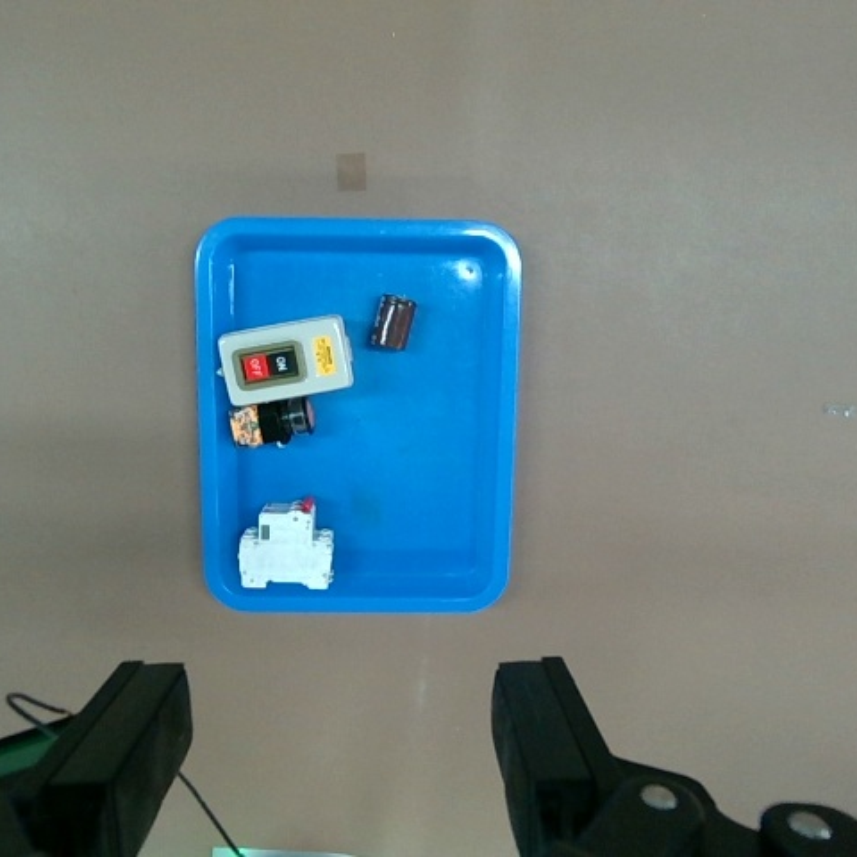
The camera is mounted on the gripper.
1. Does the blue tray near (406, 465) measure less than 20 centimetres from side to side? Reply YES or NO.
NO
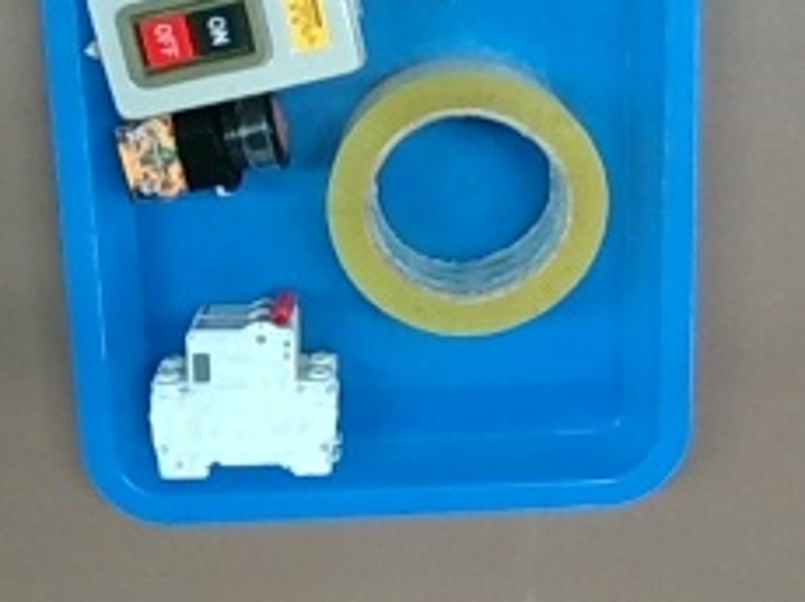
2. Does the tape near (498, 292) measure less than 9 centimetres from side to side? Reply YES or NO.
NO
